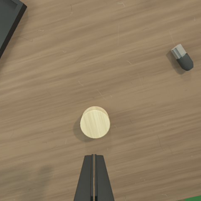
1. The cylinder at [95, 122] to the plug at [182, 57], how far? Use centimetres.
14.2 cm.
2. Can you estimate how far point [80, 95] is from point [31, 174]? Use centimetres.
15.4 cm.
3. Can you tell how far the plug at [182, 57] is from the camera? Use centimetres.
19.6 cm.
